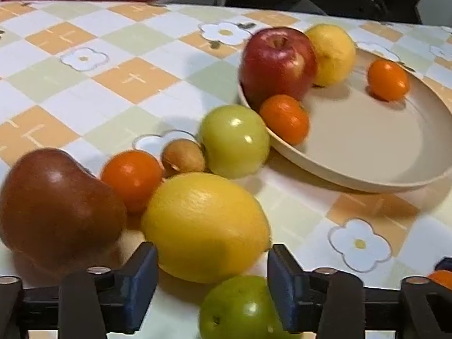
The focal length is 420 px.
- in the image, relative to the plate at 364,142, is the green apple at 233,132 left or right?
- Left.
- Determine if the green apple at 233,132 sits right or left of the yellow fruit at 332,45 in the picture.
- Left.
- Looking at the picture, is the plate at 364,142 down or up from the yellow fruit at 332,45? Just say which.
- Down.
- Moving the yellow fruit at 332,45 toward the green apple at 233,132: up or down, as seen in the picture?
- Down.
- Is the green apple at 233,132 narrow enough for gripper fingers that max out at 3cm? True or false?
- False.
